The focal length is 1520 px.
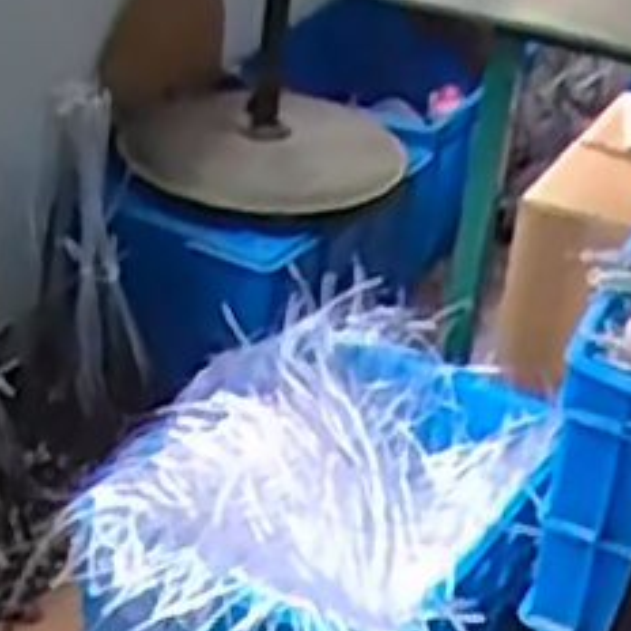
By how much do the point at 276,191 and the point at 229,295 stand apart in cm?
38.2

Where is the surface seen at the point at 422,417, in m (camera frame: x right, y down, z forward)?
(0.132, 0.126, 1.884)

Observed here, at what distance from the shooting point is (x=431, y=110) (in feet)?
8.84

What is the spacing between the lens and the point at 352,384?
187.6 centimetres

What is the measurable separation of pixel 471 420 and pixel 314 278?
11.45 inches

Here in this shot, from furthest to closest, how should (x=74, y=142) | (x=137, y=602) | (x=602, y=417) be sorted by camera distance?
(x=74, y=142) → (x=137, y=602) → (x=602, y=417)

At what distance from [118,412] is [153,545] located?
0.47 metres

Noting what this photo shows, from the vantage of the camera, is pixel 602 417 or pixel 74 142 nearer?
pixel 602 417

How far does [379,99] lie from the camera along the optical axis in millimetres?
2610

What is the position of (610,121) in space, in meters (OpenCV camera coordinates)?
(0.398, -0.260, 2.141)

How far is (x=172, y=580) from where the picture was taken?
5.021 feet

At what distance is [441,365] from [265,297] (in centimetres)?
27.9

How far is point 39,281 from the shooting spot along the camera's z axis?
192.5cm

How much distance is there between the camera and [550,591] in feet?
4.88

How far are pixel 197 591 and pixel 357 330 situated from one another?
1.644 ft

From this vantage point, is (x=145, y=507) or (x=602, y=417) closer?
(x=602, y=417)

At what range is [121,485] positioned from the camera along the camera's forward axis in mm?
1582

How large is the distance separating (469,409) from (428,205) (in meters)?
0.46

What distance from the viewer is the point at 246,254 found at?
6.738 ft

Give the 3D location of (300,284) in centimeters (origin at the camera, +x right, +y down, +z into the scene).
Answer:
(-2.0, -4.0, 199.8)

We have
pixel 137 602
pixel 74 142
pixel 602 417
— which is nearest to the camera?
pixel 602 417

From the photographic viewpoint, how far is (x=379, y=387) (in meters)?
1.88
